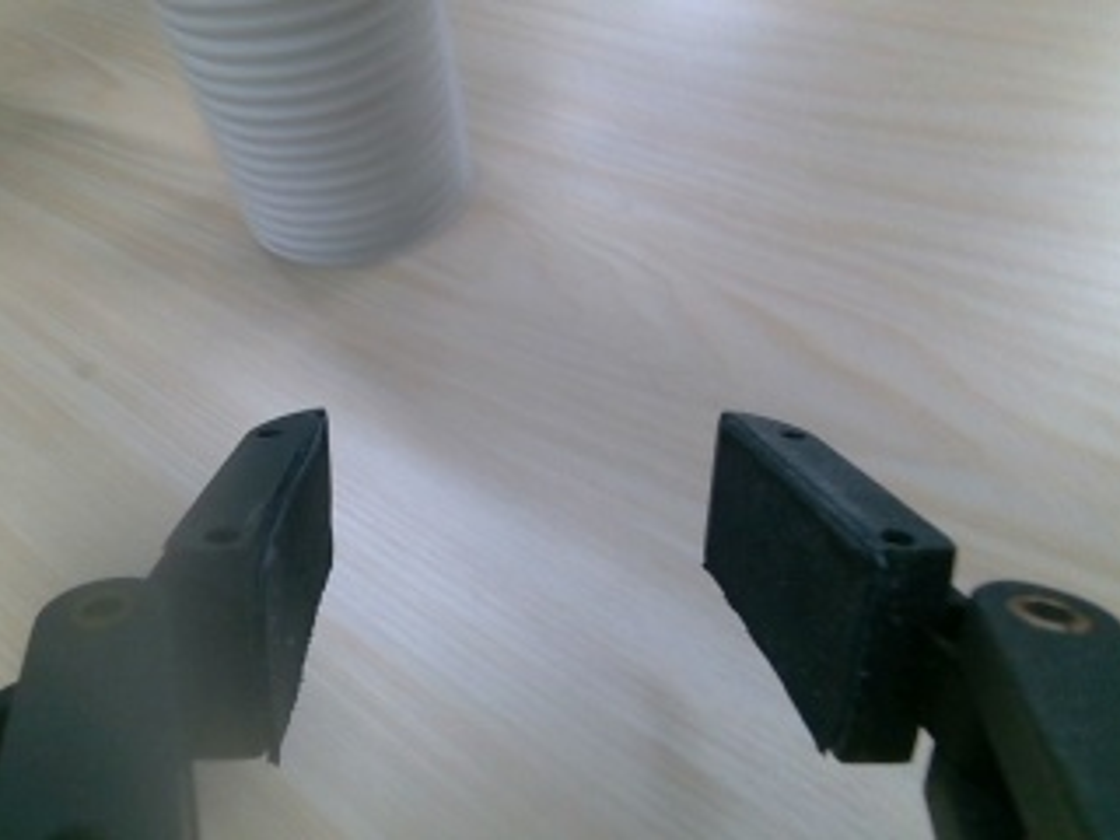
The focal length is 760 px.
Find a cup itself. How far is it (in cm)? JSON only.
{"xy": [316, 75], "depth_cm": 17.6}
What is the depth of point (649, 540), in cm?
15.9
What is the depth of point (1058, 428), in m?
0.160
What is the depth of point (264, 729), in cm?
7.1
